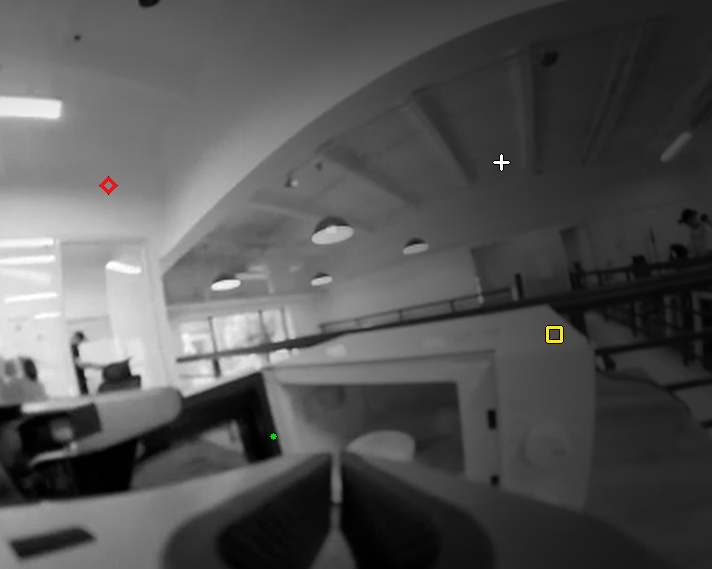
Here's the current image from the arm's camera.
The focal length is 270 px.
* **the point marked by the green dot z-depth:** 0.37 meters.
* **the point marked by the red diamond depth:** 2.26 meters.
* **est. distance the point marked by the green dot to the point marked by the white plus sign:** 5.47 meters.
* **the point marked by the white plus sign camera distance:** 4.44 meters.
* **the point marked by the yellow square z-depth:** 0.23 meters.
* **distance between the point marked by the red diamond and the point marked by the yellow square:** 3.74 meters.
